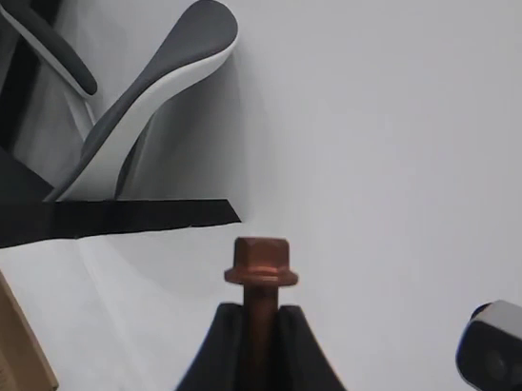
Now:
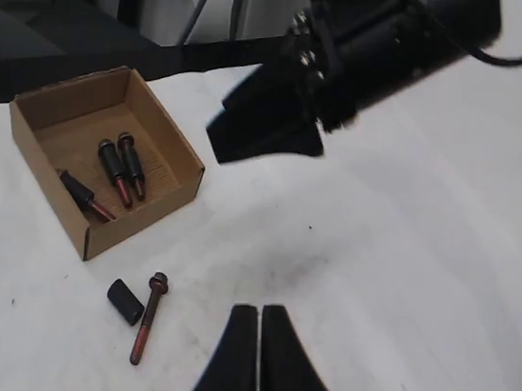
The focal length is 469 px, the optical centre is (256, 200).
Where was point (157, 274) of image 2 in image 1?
out of view
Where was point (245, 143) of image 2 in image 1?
moved
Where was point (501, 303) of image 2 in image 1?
out of view
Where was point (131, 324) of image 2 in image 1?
out of view
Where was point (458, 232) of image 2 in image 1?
out of view
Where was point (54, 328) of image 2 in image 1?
out of view
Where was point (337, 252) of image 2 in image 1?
out of view
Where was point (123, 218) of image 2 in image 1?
out of view
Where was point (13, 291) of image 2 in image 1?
out of view
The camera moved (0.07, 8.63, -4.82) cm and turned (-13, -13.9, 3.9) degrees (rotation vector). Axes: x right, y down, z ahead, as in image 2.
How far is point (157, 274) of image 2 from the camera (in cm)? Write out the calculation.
Match in image 1: out of view, so can't triangulate
Depth by eye ≈ 39.9 cm
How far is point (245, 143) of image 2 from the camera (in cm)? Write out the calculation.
Match in image 1: it moved, so can't triangulate
Depth by eye ≈ 27.4 cm
